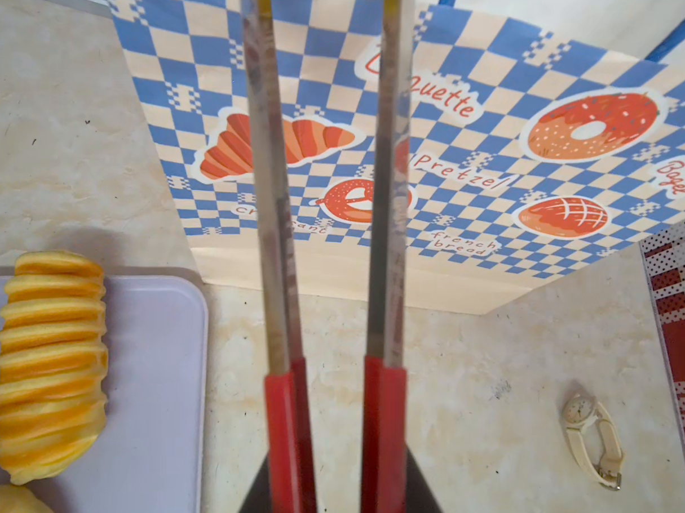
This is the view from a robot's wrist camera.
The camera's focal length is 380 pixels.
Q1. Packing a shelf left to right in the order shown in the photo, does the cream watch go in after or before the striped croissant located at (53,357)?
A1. after

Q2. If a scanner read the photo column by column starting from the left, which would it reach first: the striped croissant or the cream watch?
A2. the striped croissant

